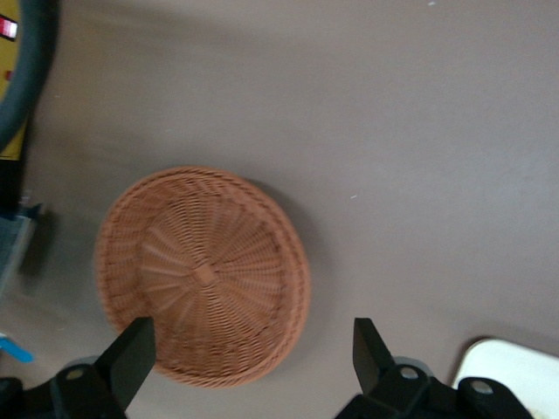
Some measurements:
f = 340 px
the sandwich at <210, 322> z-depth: No sandwich in this image.
